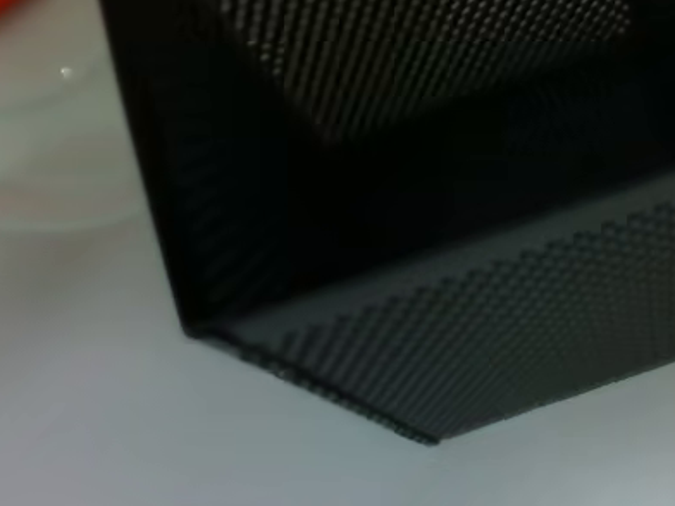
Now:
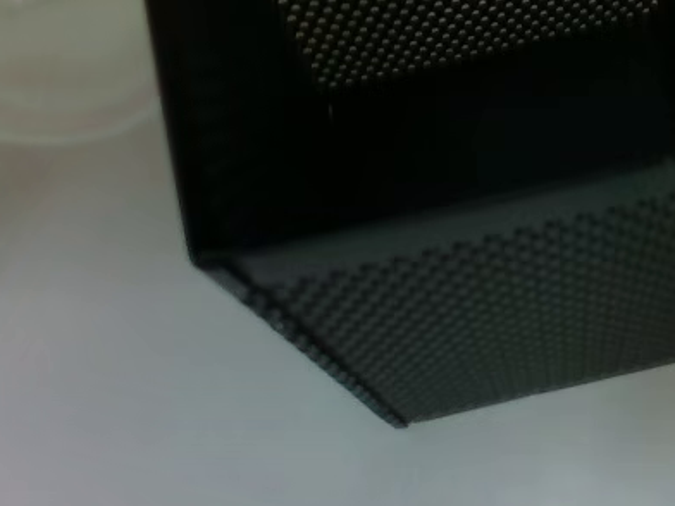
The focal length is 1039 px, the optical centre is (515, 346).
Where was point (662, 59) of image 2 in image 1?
[643, 74]
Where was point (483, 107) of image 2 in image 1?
[480, 139]
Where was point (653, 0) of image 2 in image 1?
[626, 20]
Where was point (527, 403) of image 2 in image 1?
[547, 412]
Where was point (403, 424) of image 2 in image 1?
[434, 442]
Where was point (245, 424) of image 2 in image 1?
[291, 456]
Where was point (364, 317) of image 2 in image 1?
[359, 357]
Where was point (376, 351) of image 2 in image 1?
[382, 384]
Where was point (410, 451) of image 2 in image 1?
[443, 467]
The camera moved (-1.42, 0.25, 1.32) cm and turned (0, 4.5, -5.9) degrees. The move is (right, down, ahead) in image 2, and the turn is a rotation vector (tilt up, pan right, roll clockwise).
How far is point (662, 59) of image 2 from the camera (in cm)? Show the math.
Match in image 1: (643, 74)
Lens distortion: small
With the camera's turn undone = (643, 74) rotated by (0, -4.5, 5.9) degrees = (588, 86)
Parallax in x = 588 - 662 = -74 px
Pixels from centre = 588 - 515 = 73 px
Depth = (focal length · move right - pixels from centre · move ahead) / parallax = (1039 · (-1.42) - 73 · 1.32) / (-74) = (-1475.38 - 96.36) / (-74) = -1571.74 / (-74) = 21.2 cm
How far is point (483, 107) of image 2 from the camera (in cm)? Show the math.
Match in image 1: (480, 139)
Lens distortion: small
With the camera's turn undone = (480, 139) rotated by (0, -4.5, 5.9) degrees = (420, 131)
Parallax in x = 420 - 483 = -63 px
Pixels from centre = 420 - 515 = -95 px
Depth = (focal length · move right - pixels from centre · move ahead) / parallax = (1039 · (-1.42) - (-95) · 1.32) / (-63) = (-1475.38 - (-125.4)) / (-63) = -1349.98 / (-63) = 21.4 cm
